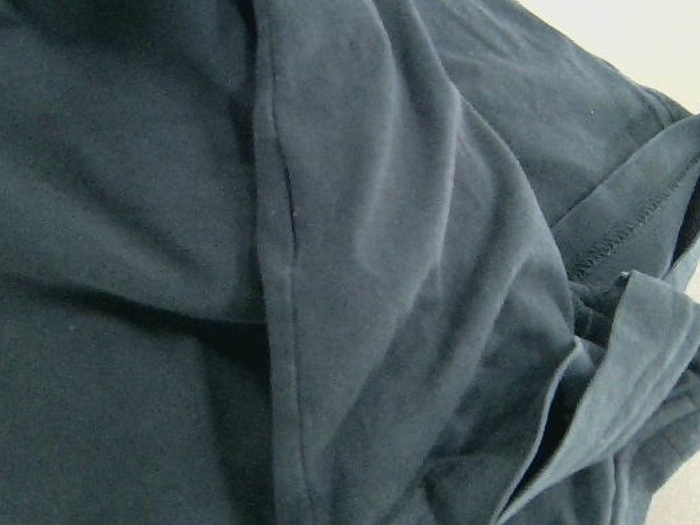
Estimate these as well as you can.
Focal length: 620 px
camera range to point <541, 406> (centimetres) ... 16.2
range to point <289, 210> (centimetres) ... 15.7
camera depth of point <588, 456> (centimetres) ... 17.2
